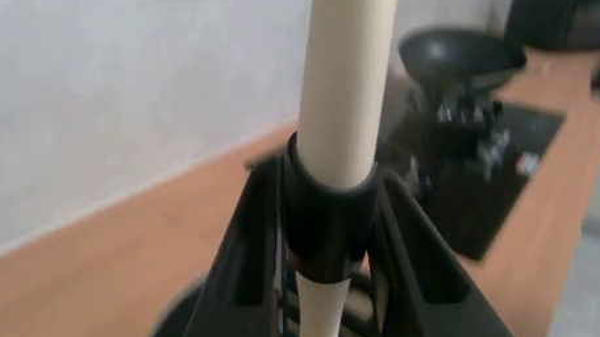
Compute the depth of the black cooktop seen at x=491, y=170 in camera coordinates.
83 cm
Let me check the distance from the dark pan seen at x=461, y=51 to the black cooktop seen at x=491, y=170.
39 cm
Report the depth value at point x=240, y=62.
86 cm
Ranking point x=99, y=129 and the dark pan seen at x=461, y=51 by distance from the camera, which comes out farther?
the dark pan seen at x=461, y=51
